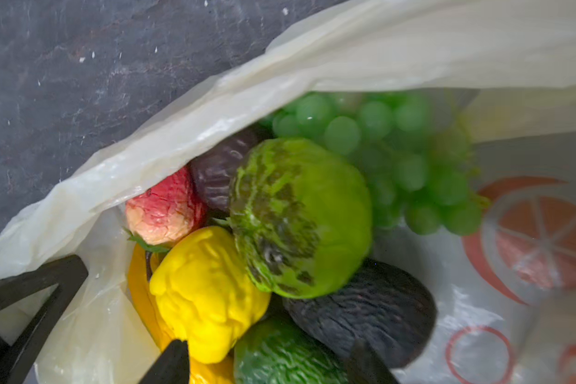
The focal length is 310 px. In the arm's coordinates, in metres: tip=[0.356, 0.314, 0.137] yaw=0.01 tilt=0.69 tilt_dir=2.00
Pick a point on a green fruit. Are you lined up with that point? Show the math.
Green fruit: at (299, 194)
Spot straight below the gripper: (311, 299)
Gap right in the picture ~ 0.004 m
Gap up in the picture ~ 0.048 m
Picture right, in the arm's axes = (cos(yaw), sin(yaw)) = (cos(0.01), sin(0.01)) = (1.000, 0.010)
Picture up, in the arm's axes = (-sin(yaw), cos(yaw)) = (-0.010, 1.000)
Move = gap right * picture right + gap up * picture up = 0.004 * (1.000, 0.010) + 0.048 * (-0.010, 1.000) = (0.004, 0.048) m
New position = tip + move = (0.356, 0.314) + (0.004, 0.048) = (0.360, 0.362) m
Distance to move = sqrt(0.004**2 + 0.048**2) = 0.048 m
Lined up (within 0.02 m)? 0.048 >= 0.02, so no
